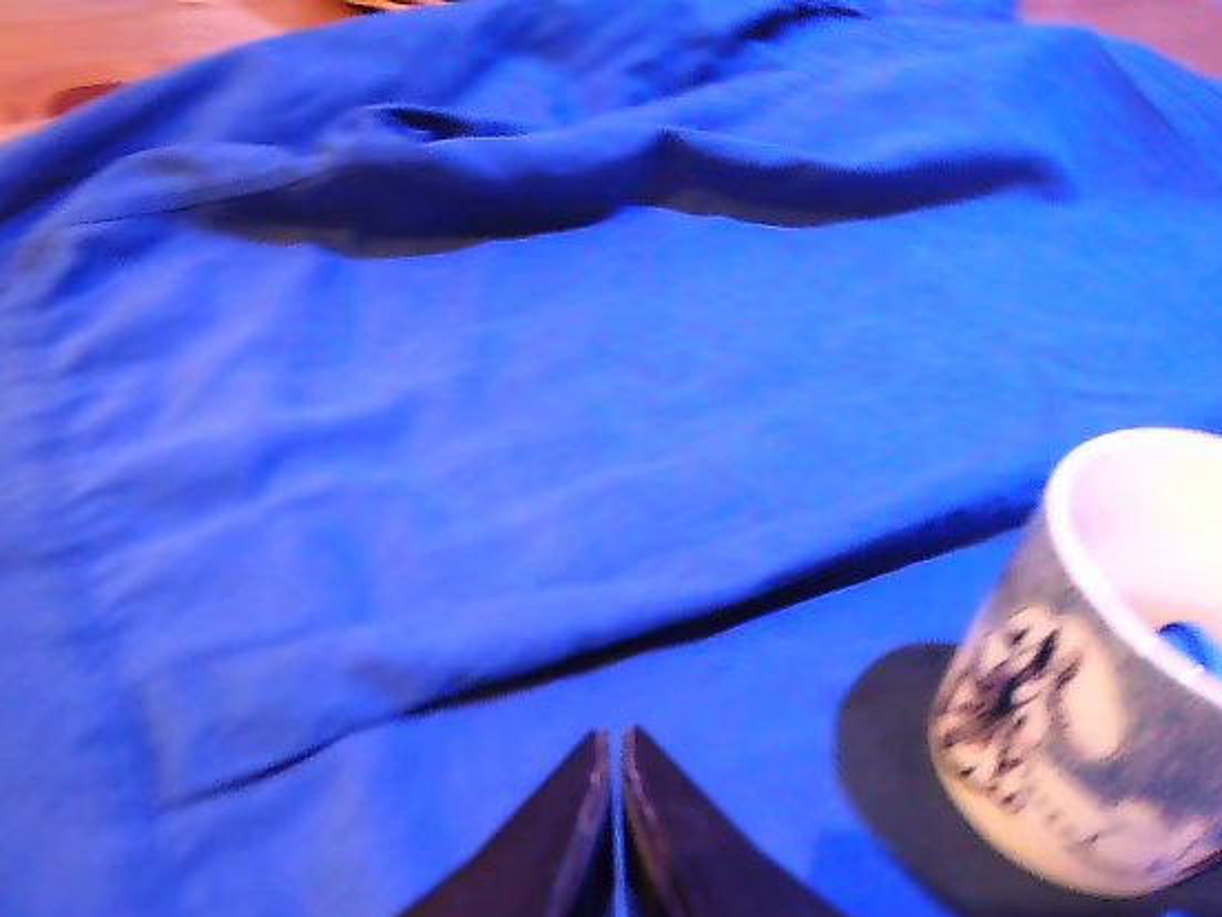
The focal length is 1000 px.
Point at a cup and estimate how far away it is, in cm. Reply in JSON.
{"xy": [1110, 758], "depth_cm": 20.2}
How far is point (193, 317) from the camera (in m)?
0.327
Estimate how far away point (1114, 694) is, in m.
0.194
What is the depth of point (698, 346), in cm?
35.7
